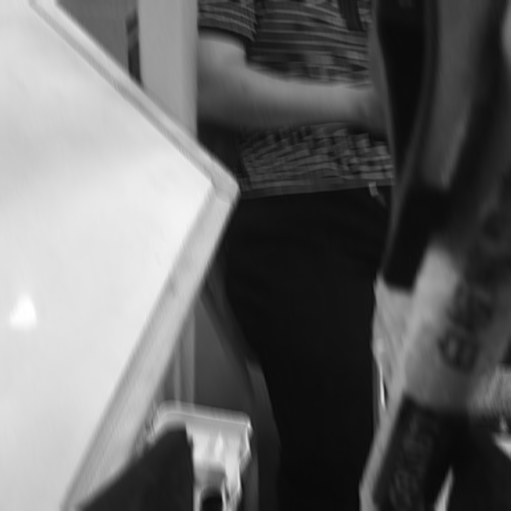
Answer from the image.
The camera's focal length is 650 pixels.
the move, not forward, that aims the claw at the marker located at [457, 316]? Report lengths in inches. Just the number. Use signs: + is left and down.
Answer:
-0.7, -1.4
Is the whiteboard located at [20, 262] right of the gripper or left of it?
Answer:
left
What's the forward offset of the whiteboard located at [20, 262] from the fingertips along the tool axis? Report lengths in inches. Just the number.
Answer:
7.6
